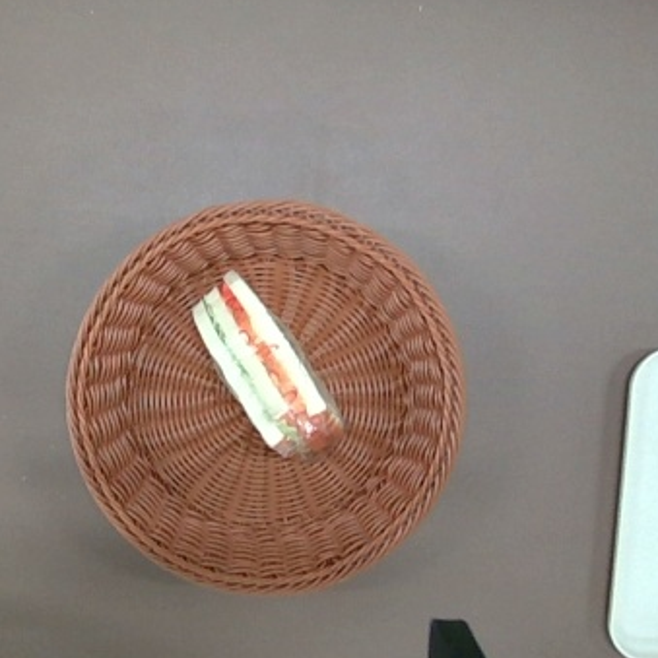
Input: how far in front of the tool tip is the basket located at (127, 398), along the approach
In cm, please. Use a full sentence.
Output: Moving straight along its axis, the tool tip reaches the level of the basket located at (127, 398) after 43.4cm.
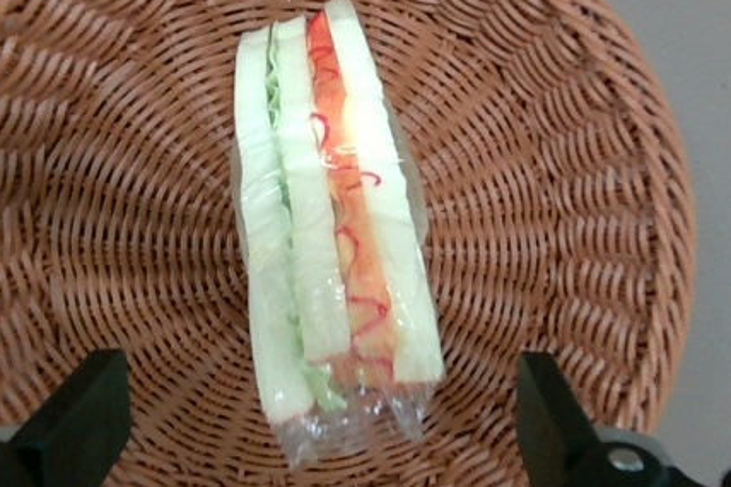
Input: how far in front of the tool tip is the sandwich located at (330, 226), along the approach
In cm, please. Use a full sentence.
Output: Moving straight along its axis, the tool tip reaches the level of the sandwich located at (330, 226) after 2.1cm.
